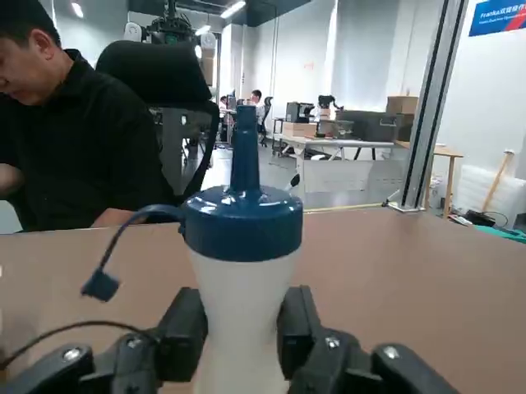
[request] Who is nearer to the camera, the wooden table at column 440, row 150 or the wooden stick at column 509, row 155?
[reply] wooden table
